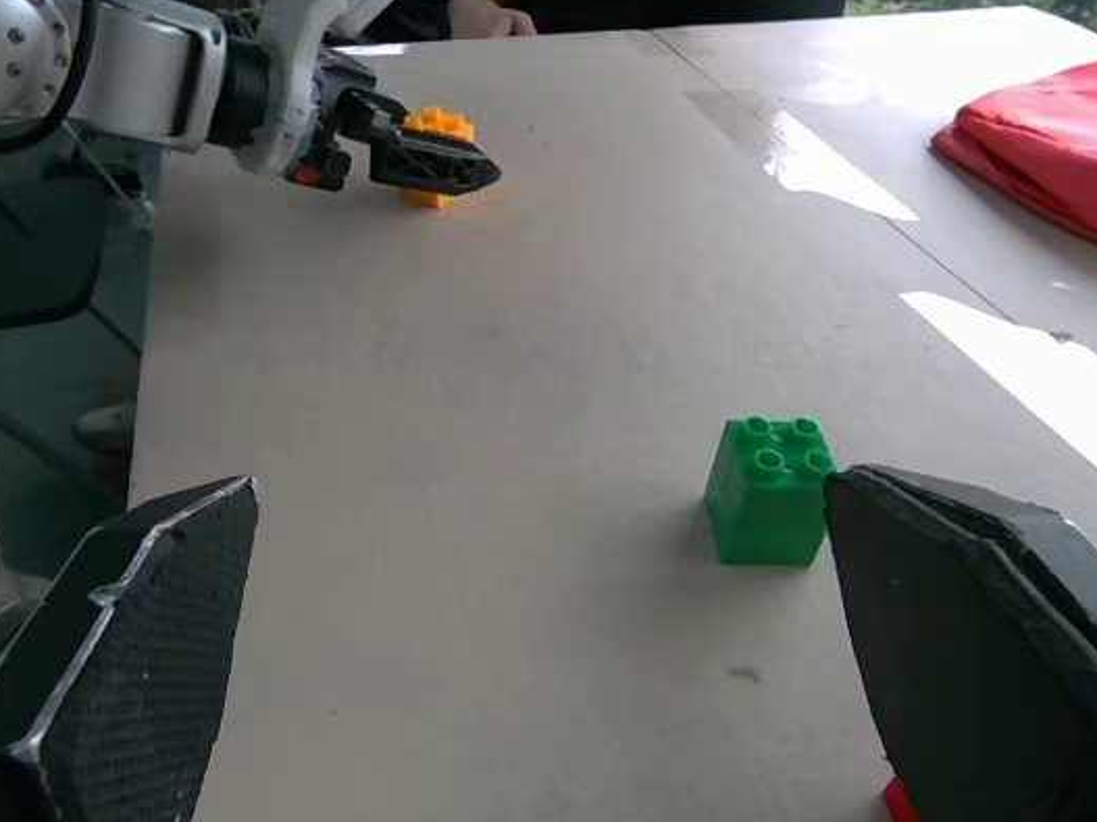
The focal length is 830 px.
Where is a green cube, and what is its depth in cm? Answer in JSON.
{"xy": [771, 465], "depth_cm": 25.1}
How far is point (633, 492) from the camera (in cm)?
29.2
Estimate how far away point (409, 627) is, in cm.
24.7
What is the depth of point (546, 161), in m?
0.503
